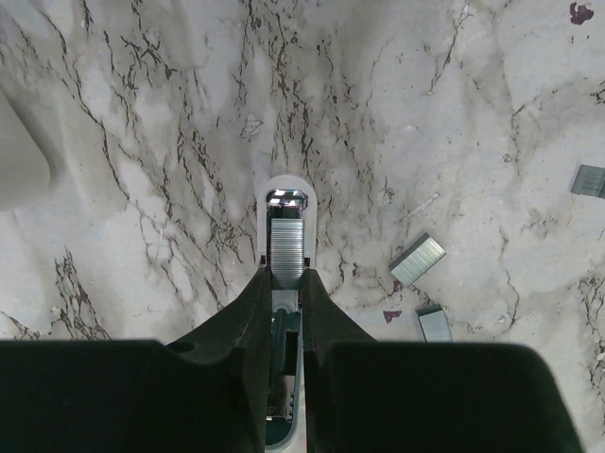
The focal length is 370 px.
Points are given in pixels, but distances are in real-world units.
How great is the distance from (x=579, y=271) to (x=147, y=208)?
0.698 ft

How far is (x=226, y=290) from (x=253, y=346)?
110mm

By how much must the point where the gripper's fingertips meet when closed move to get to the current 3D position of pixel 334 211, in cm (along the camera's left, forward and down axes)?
(-2.0, 2.7, -2.8)

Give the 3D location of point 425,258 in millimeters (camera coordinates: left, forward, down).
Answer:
(-57, 176, 13)

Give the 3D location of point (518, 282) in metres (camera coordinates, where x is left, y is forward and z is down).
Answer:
(-0.105, 0.182, 0.025)

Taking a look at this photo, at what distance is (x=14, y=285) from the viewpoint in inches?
7.80

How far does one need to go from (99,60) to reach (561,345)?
10.35 inches

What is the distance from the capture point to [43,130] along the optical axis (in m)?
0.173

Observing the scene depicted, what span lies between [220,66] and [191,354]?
0.134 m

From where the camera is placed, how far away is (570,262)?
0.177 metres

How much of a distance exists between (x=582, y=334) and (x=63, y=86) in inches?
10.99

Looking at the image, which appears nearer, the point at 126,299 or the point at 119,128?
the point at 119,128

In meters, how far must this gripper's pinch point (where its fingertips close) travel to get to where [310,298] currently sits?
0.042

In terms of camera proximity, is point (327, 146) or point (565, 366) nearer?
point (327, 146)

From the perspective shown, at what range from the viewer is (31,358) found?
34 millimetres

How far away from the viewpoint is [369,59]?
156 mm

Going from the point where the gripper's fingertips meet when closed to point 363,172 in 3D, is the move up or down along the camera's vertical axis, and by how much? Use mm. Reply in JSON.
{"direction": "up", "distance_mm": 46}

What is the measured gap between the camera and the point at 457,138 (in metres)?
0.163

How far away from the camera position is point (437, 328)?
18.5 centimetres

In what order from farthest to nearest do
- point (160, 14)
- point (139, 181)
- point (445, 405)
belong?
point (139, 181)
point (160, 14)
point (445, 405)

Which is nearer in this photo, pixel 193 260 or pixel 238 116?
pixel 238 116

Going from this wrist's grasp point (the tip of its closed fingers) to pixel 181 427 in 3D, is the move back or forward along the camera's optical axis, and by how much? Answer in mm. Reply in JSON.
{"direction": "back", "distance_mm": 100}

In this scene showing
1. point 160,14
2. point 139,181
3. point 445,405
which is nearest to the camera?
point 445,405

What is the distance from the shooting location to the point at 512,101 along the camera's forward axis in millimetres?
158

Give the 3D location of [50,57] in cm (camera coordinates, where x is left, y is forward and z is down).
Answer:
(11.3, 16.3, -7.7)

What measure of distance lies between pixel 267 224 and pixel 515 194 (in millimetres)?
114

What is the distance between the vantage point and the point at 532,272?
0.179 m
